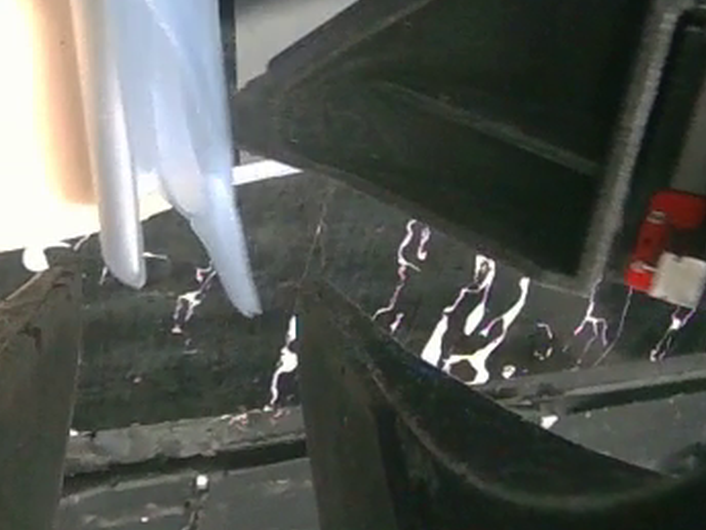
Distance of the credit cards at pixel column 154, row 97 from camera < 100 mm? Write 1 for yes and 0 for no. 0
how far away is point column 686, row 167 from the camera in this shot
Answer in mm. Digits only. 147
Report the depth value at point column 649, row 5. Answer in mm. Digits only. 135
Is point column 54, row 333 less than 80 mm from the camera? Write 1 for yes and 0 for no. 0
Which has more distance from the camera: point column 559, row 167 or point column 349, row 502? point column 559, row 167
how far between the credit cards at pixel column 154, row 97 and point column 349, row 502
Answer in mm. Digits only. 135
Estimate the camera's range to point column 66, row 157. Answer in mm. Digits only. 231
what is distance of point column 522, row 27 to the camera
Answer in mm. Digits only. 154
